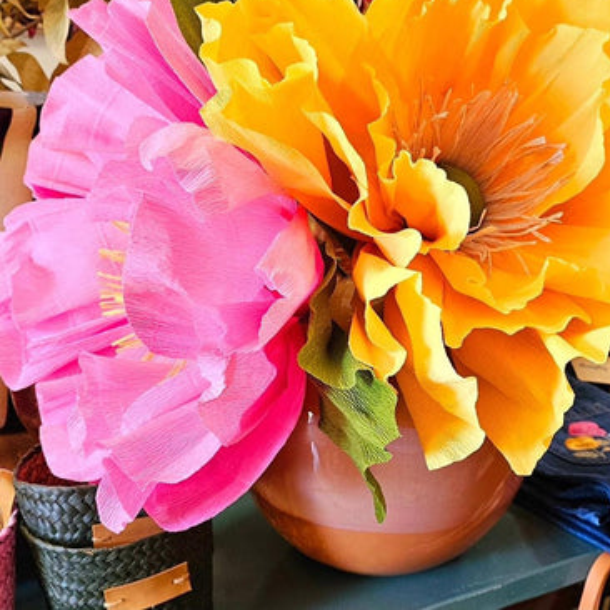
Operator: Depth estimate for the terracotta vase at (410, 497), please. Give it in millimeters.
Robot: The z-distance from the camera to the terracotta vase at (410, 497) is 1247 millimeters.
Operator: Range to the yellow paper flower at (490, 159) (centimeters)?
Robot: The yellow paper flower at (490, 159) appears at a camera distance of 116.0 centimeters.
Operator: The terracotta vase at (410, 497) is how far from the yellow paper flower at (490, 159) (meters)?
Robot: As the crow flies, the yellow paper flower at (490, 159) to the terracotta vase at (410, 497) is 0.309 meters.
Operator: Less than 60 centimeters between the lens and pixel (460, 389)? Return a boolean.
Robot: false
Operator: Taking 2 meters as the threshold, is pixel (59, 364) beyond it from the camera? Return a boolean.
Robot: false
